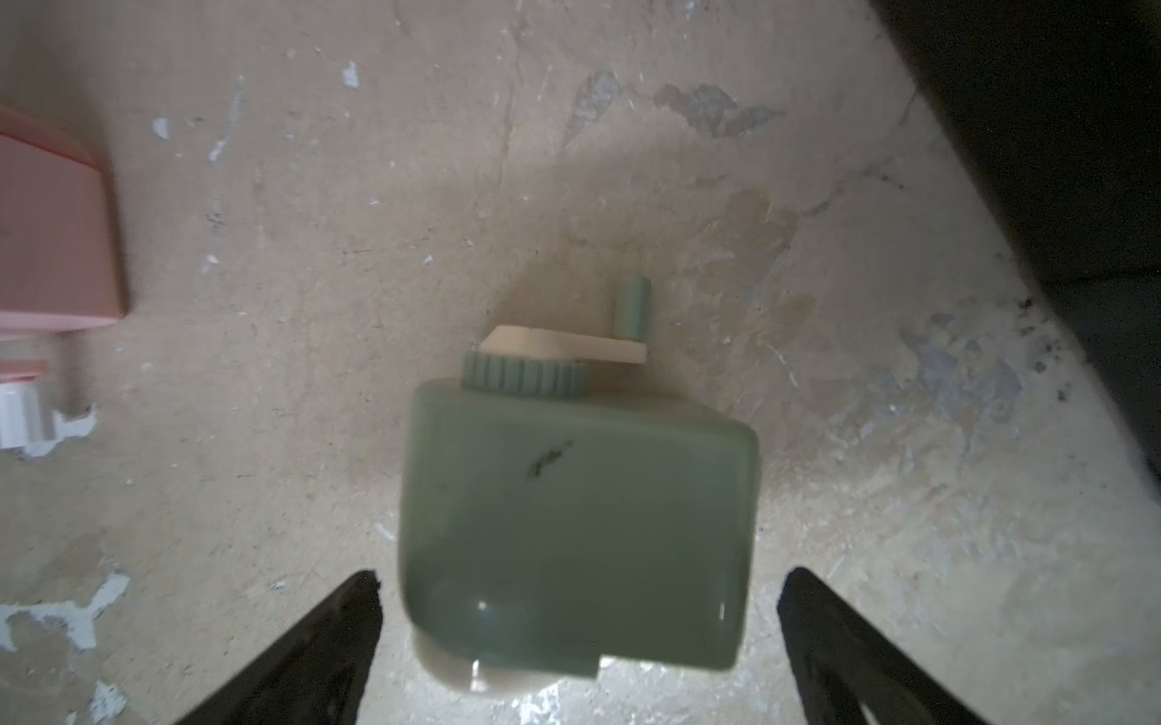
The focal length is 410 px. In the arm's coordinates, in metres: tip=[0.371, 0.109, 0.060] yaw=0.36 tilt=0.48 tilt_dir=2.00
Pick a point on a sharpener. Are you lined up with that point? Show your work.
Sharpener: pixel (577, 501)
Spot straight below the gripper: (580, 594)
Offset right in the image ≈ 0.000 m
Offset up in the image ≈ 0.023 m
Image right, in the arm's axes = (cos(yaw), sin(yaw)) = (cos(0.36), sin(0.36)) = (0.936, 0.352)
Image up, in the arm's axes = (-sin(yaw), cos(yaw)) = (-0.352, 0.936)
Move = offset right · image right + offset up · image up = 0.000 · (0.936, 0.352) + 0.023 · (-0.352, 0.936) = (-0.008, 0.022) m
New position = tip + move = (0.371, 0.109) + (-0.008, 0.022) = (0.363, 0.131) m
Length of the move = √((-0.008)² + 0.022²) = 0.023 m
Lined up (within 0.02 m)? 0.023 ≥ 0.02, so no
